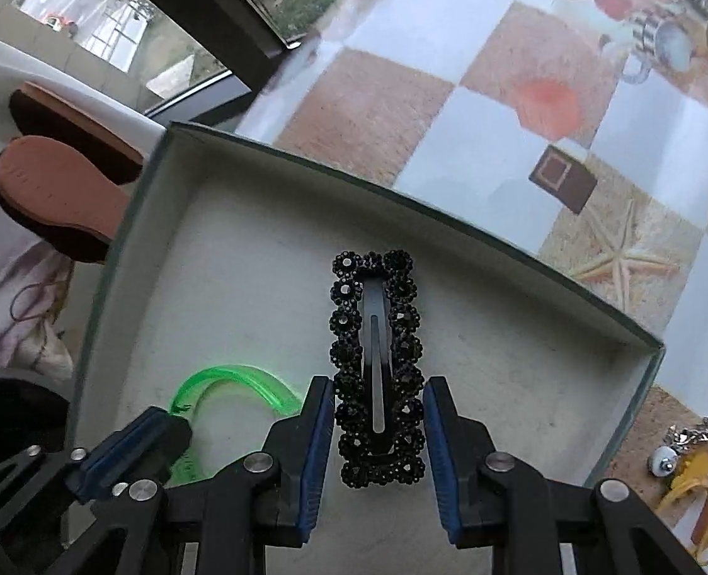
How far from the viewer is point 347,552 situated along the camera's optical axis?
0.467 feet

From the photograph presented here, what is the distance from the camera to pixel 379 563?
0.14 metres

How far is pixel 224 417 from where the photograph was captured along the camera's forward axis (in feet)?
0.55

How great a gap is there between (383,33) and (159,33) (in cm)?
248.9

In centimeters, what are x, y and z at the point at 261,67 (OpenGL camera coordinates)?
(-17.5, 40.3, -61.5)

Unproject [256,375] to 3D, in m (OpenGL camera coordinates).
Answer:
(-0.042, -0.037, -0.157)

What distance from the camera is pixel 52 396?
550mm

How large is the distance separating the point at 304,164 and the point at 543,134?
0.318ft

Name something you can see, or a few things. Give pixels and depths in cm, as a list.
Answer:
- black beaded hair clip (378,366): 12.6 cm
- checkered tablecloth (450,51): 15.2 cm

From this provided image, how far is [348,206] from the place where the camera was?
14.9 cm

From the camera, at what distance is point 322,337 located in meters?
0.15

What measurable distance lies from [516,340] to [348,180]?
8.2 centimetres

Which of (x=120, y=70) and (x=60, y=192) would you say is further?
(x=120, y=70)

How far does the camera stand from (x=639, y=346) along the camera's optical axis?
9.7 cm

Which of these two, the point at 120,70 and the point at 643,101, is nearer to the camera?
the point at 643,101

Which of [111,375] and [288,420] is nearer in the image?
[288,420]

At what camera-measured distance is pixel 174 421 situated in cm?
15.0

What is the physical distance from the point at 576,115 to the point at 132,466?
233 mm
